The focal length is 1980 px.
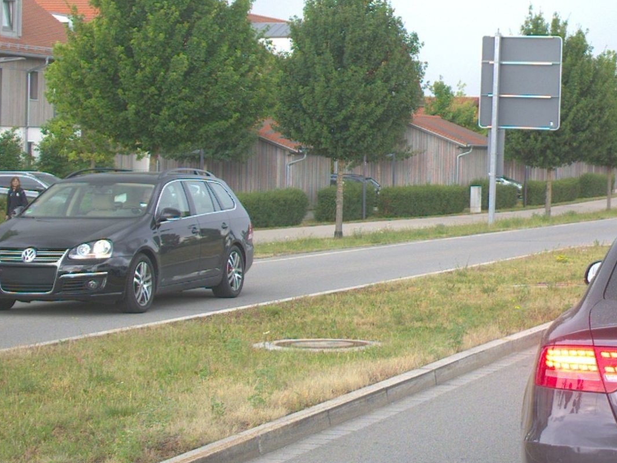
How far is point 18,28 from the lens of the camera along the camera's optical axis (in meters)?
78.3

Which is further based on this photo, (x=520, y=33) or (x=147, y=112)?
(x=520, y=33)

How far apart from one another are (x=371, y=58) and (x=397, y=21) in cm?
113

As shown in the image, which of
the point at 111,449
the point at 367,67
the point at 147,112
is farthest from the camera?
the point at 367,67

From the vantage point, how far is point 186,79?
3789 centimetres

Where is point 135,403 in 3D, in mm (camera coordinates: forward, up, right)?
(11828, -1009, -1024)

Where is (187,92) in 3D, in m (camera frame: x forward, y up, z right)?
(38.06, 2.65, -2.32)

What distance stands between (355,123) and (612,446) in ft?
143

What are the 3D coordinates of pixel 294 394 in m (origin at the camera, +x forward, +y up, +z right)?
(11.97, -0.97, -0.08)

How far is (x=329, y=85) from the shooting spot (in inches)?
1956

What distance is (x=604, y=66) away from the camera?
235ft

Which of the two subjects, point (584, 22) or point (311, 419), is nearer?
point (311, 419)

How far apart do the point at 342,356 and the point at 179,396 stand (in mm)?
2970

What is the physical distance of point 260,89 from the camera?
3898 centimetres

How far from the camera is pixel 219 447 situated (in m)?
10.0

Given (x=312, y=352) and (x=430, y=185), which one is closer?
(x=312, y=352)

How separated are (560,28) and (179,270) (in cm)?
5357

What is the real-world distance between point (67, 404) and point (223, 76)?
87.9 feet

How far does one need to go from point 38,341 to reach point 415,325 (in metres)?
3.29

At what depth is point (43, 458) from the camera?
383 inches

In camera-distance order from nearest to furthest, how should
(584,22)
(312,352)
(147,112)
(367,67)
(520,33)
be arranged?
(312,352) < (147,112) < (367,67) < (520,33) < (584,22)

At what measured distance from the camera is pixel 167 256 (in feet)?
66.6

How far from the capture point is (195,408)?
1130cm
